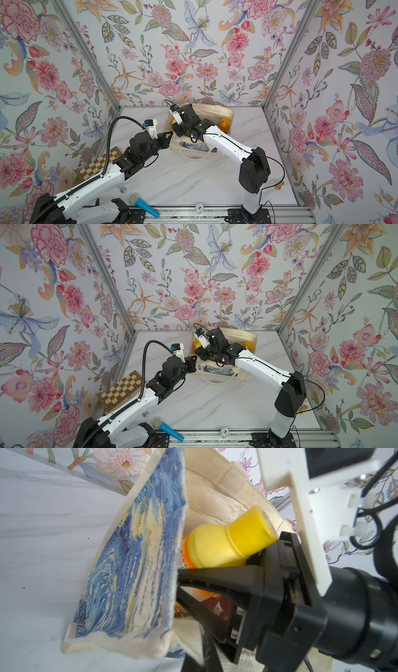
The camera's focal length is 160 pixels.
claw alignment to the held bottle at (227, 544)	Right 1.7 cm, then up 4.4 cm
viewer distance to the held bottle at (227, 544)	10.9 cm
